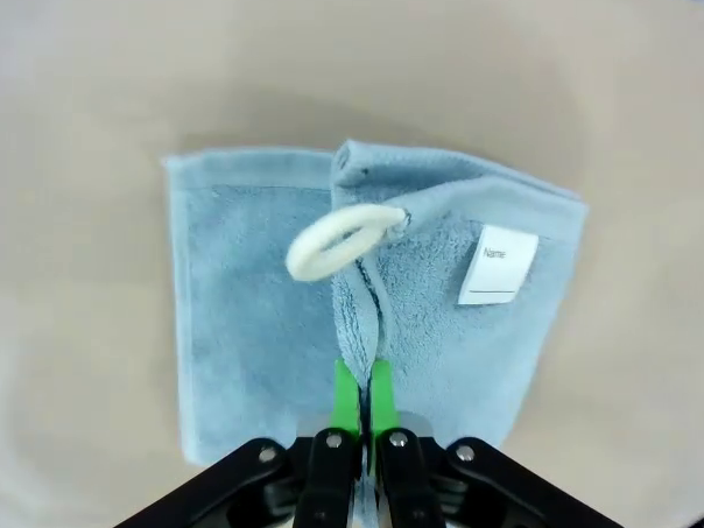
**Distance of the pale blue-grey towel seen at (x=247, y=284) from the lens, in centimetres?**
The scene depth at the pale blue-grey towel seen at (x=247, y=284) is 19.2 cm.

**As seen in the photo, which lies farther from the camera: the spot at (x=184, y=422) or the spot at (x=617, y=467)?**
Seen from the camera, of the spot at (x=184, y=422) and the spot at (x=617, y=467) the further one is the spot at (x=617, y=467).

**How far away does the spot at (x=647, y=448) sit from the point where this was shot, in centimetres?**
In this image, the depth of the spot at (x=647, y=448) is roughly 28.6 cm.

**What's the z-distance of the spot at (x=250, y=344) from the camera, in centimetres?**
Relative to the camera, the spot at (x=250, y=344) sits at a depth of 19.5 cm.

